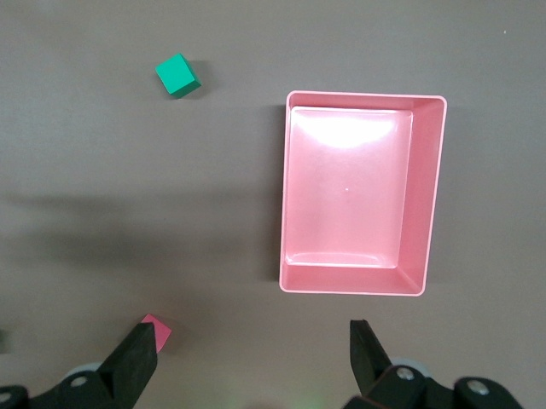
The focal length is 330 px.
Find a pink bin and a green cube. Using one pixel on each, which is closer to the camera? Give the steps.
Pink bin: pixel (363, 151), depth ≈ 59.8 cm
Green cube: pixel (179, 78), depth ≈ 53.9 cm
Comparison: 53.9 < 59.8
Closer to the camera: green cube
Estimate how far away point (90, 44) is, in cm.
57.3
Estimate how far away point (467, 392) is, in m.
0.094
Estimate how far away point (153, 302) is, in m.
0.663
